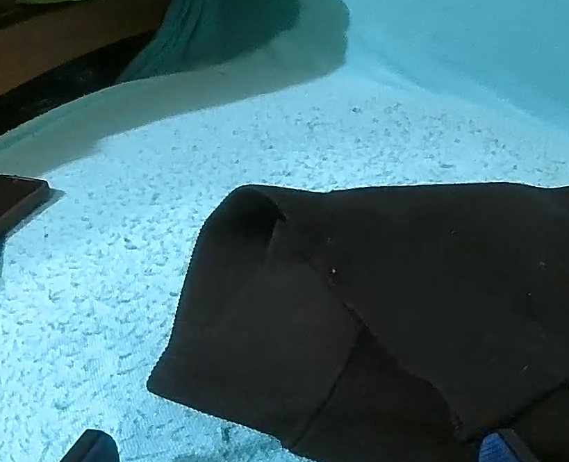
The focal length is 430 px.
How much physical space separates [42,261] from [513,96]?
1.800 feet

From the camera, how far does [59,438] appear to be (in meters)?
0.12

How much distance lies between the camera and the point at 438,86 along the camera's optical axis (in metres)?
0.52

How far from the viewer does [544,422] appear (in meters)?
0.10

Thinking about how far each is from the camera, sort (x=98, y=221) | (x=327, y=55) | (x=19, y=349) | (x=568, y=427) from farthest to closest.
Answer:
(x=327, y=55) → (x=98, y=221) → (x=19, y=349) → (x=568, y=427)

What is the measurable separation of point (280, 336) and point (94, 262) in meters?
0.12

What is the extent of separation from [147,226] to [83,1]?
1.199 ft

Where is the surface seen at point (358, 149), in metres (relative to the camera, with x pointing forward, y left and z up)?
(0.318, -0.054, 0.062)

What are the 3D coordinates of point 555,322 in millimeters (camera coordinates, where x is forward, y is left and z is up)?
(126, -94, -28)

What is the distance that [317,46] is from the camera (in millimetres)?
562

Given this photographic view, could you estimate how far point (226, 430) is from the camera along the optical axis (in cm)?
12.9

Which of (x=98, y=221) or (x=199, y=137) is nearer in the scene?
(x=98, y=221)

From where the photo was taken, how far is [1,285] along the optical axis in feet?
0.61

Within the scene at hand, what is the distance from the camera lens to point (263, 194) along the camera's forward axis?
171 millimetres

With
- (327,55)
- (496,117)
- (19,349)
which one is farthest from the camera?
(327,55)

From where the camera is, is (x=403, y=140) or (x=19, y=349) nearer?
(x=19, y=349)

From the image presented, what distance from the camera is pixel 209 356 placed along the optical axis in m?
0.13

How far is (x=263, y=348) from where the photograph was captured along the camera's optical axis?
13.1 centimetres

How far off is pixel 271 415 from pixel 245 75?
18.78 inches

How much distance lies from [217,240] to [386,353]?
0.265 ft

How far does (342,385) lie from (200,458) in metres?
0.05

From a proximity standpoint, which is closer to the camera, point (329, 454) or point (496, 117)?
point (329, 454)

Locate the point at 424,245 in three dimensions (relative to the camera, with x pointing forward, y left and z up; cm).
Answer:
(15.2, -5.1, -0.4)
